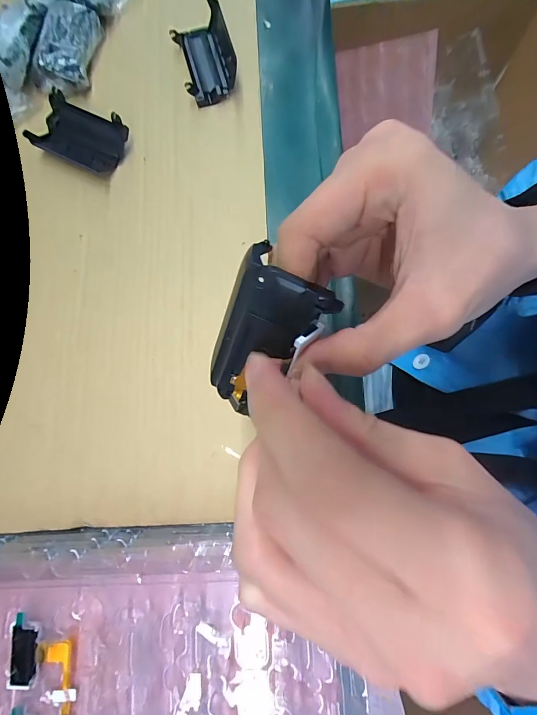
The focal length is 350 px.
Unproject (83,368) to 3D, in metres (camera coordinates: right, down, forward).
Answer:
(-0.138, 0.008, 0.257)

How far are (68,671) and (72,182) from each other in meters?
0.338

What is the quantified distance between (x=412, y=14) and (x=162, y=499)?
72.5 centimetres

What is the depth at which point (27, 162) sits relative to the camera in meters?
0.281

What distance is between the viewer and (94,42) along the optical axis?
304 mm

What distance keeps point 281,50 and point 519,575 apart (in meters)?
0.403

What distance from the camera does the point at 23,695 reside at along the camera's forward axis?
0.186 meters

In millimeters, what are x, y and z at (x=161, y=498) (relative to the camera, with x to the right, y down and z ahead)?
(-74, 98, 239)

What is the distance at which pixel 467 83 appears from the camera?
0.520 metres

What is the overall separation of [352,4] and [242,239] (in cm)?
49.1

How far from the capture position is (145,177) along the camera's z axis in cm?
29.2

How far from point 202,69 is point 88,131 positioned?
4.39 inches

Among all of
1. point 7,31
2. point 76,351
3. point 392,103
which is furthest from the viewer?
point 392,103

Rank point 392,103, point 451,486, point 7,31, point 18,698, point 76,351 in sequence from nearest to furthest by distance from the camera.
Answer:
1. point 451,486
2. point 18,698
3. point 76,351
4. point 7,31
5. point 392,103

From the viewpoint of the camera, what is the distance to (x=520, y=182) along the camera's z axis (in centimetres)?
22.7

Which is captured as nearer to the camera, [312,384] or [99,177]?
[312,384]

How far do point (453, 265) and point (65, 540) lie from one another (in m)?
0.262

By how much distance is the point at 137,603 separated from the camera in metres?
0.196

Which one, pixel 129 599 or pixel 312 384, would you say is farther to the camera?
pixel 129 599

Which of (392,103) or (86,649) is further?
(392,103)

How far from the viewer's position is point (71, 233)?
0.920 ft

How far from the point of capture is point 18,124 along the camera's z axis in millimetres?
302

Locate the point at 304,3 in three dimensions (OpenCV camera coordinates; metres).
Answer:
(0.033, -0.330, 0.321)
